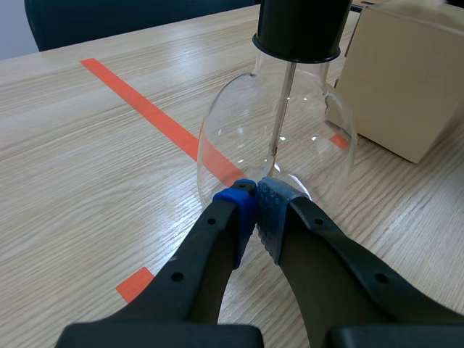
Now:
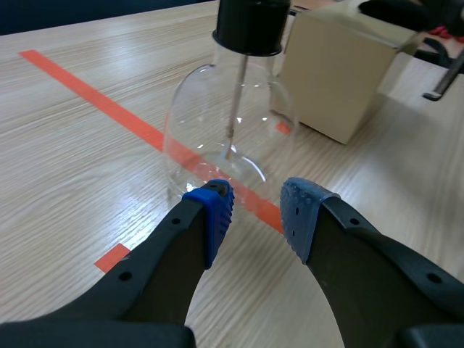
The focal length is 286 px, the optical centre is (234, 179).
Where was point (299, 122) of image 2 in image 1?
[359, 136]
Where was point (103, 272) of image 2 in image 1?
[123, 298]
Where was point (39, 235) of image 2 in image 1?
[67, 250]
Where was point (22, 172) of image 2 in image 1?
[62, 181]
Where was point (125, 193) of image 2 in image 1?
[157, 209]
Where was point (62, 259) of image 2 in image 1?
[85, 279]
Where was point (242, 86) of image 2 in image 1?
[288, 97]
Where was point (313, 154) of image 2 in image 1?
[375, 173]
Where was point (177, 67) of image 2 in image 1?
[228, 72]
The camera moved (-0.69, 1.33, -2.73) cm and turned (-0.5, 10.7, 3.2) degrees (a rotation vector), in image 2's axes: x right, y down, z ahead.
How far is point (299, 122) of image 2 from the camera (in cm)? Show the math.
In image 1: (359, 136)
Lens distortion: small
Without the rotation = (359, 136) rotated by (0.5, -10.7, -3.2) degrees = (297, 131)
Shift in y = 131 - 122 = 9 px, too small to triangulate
Depth ≈ 32.4 cm
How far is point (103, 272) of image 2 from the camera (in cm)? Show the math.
In image 1: (123, 298)
Lens distortion: small
Without the rotation = (123, 298) rotated by (0.5, -10.7, -3.2) degrees = (64, 314)
Shift in y = 314 - 272 = 42 px
Pixels from centre = 314 - 179 = 135 px
Depth = (focal length * move down - pixels from centre * move ahead) / shift = (286 * 1.33 - 135 * (-2.73)) / 42 = (380.38 - (-368.55)) / 42 = 748.93 / 42 = 17.8 cm
